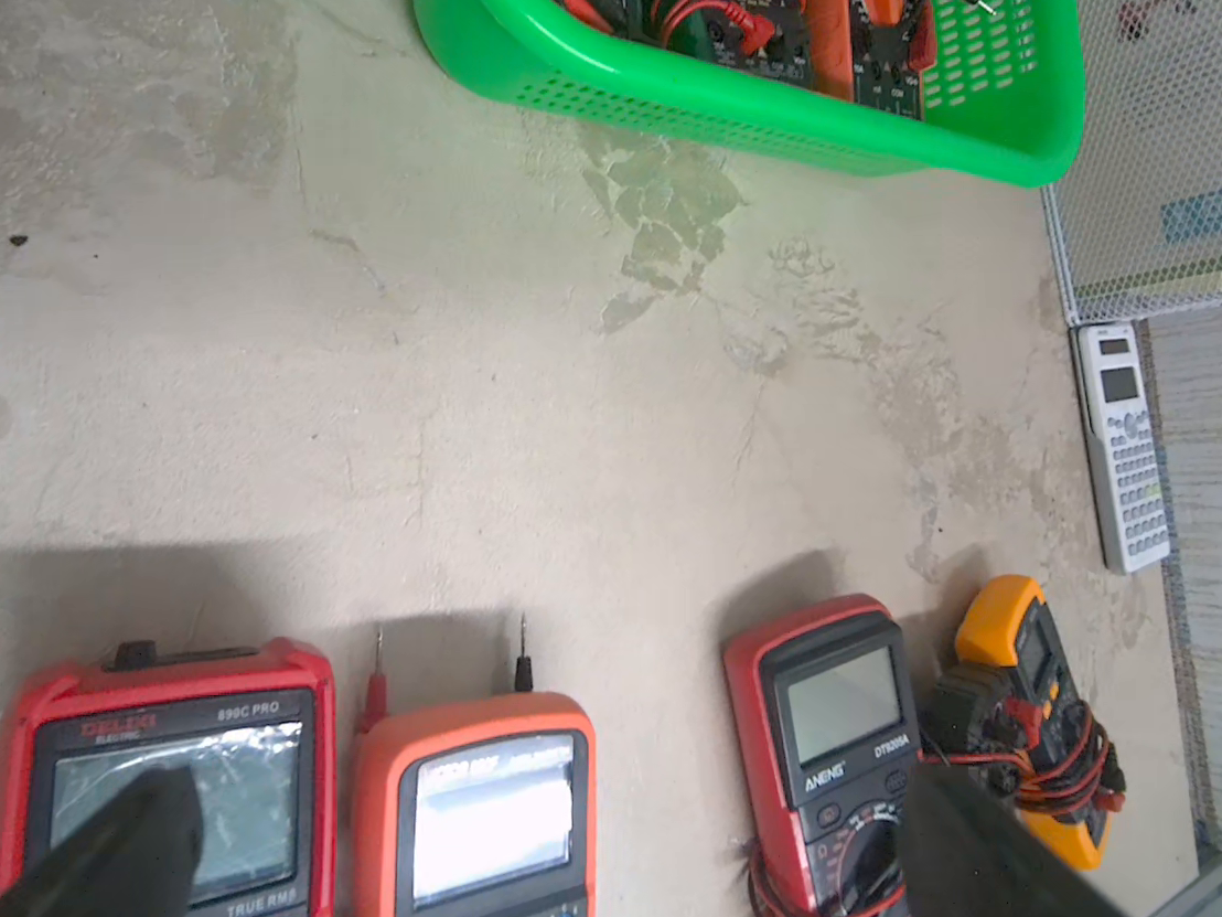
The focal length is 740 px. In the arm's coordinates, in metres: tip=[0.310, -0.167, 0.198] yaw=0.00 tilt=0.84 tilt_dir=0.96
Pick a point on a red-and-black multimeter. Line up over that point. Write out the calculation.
Red-and-black multimeter: at (232, 714)
Going straight down, the gripper lands at: (296, 660)
Error right in the image ≈ -0.016 m
Error up in the image ≈ -0.012 m
Image right, in the arm's axes = (cos(yaw), sin(yaw)) = (cos(0.00), sin(0.00)) = (1.000, 0.000)
Image up, in the arm's axes = (-sin(yaw), cos(yaw)) = (0.000, 1.000)
Move = error right * image right + error up * image up = -0.016 * (1.000, 0.000) + (-0.012) * (0.000, 1.000) = (-0.016, -0.012) m
Target = tip + move = (0.310, -0.167) + (-0.016, -0.012) = (0.294, -0.179) m
Distance to move = sqrt((-0.016)^2 + (-0.012)^2) = 0.02000 m
Lined up before moving (within 0.02 m)? 0.02000 >= 0.02, so no
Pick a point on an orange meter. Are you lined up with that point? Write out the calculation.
Orange meter: at (474, 778)
Going straight down, the gripper lands at: (296, 660)
Error right in the image ≈ 0.057 m
Error up in the image ≈ -0.038 m
Image right, in the arm's axes = (cos(yaw), sin(yaw)) = (cos(0.00), sin(0.00)) = (1.000, 0.000)
Image up, in the arm's axes = (-sin(yaw), cos(yaw)) = (0.000, 1.000)
Move = error right * image right + error up * image up = 0.057 * (1.000, 0.000) + (-0.038) * (0.000, 1.000) = (0.057, -0.038) m
Target = tip + move = (0.310, -0.167) + (0.057, -0.038) = (0.367, -0.205) m
Distance to move = sqrt(0.057^2 + (-0.038)^2) = 0.069 m
Lined up (within 0.02 m)? 0.069 >= 0.02, so no
